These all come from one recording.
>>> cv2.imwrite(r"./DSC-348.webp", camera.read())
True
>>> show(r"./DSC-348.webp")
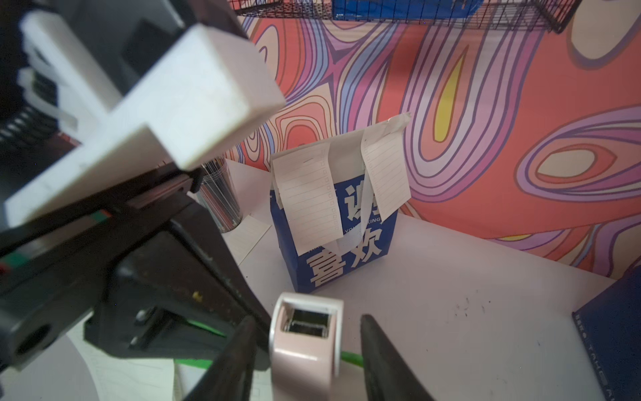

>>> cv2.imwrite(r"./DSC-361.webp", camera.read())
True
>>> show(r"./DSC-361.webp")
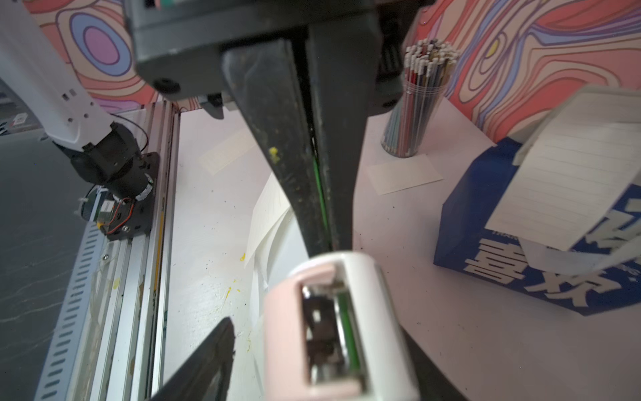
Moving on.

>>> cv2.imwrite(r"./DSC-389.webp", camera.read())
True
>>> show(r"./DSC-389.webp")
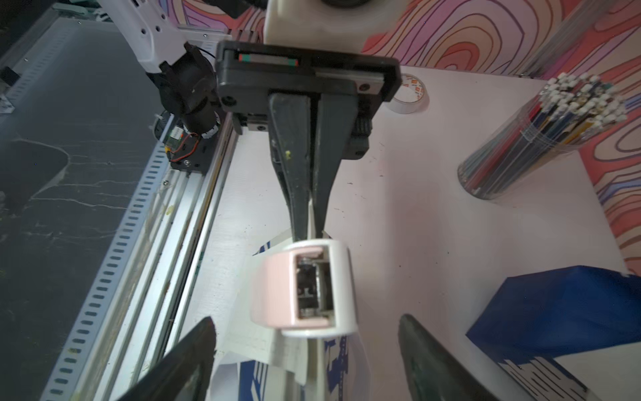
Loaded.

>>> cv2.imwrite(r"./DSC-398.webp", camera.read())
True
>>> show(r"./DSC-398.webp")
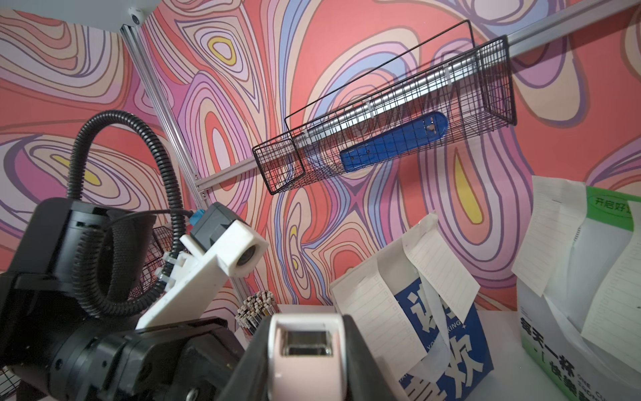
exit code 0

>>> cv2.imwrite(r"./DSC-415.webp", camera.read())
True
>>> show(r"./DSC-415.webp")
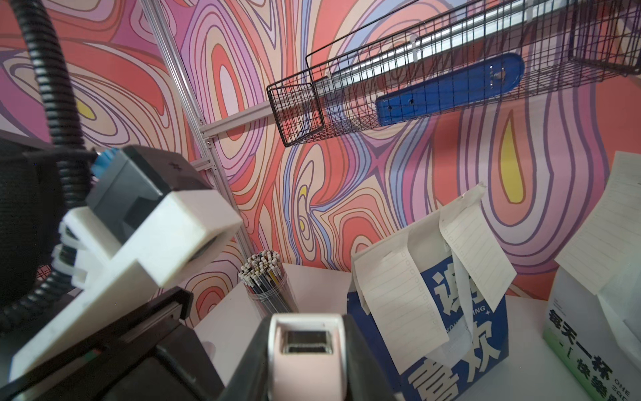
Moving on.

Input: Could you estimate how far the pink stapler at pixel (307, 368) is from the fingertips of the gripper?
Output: 16 mm
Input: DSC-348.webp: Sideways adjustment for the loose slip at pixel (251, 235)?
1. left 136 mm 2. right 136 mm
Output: 1
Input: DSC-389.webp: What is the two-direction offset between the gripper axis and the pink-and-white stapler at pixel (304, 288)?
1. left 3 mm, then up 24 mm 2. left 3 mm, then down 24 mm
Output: 1
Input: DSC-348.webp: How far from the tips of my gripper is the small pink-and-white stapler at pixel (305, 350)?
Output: 10 mm
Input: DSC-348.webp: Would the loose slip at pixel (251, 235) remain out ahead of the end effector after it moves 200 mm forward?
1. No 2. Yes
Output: 2
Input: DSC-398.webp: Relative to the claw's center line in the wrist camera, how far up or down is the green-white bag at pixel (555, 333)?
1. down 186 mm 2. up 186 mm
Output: 1
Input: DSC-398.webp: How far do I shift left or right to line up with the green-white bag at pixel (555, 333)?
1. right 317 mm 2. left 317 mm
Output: 1
